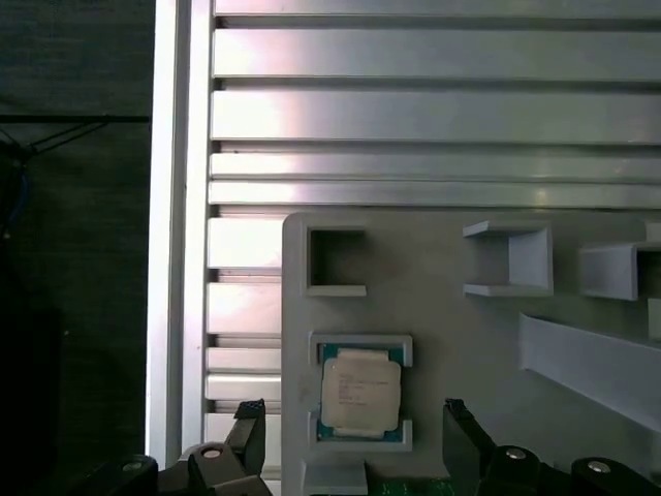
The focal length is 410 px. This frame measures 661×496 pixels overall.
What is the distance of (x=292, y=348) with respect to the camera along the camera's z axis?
0.24 m

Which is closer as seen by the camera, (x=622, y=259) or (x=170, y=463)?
(x=622, y=259)

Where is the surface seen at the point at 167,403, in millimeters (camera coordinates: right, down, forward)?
(-98, 93, 249)

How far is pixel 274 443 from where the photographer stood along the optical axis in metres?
0.25

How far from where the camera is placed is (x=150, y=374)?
25.0 cm

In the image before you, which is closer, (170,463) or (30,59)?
(170,463)

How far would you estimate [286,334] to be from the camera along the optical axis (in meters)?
0.24

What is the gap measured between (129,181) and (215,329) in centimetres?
101.0

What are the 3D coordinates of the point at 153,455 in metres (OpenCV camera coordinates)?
(-0.106, 0.123, 0.245)

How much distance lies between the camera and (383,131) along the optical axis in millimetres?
253

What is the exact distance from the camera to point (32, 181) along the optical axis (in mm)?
1113

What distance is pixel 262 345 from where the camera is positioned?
25.2cm

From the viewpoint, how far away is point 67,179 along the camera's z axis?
43.82 inches

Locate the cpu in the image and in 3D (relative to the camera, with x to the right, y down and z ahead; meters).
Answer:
[358, 390], at (0.017, 0.076, 0.226)

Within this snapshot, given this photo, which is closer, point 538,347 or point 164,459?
point 538,347

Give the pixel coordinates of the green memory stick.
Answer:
(408, 488)

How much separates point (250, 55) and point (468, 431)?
24.0 centimetres

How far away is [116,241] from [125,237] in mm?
28

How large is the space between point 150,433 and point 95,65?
1.21m
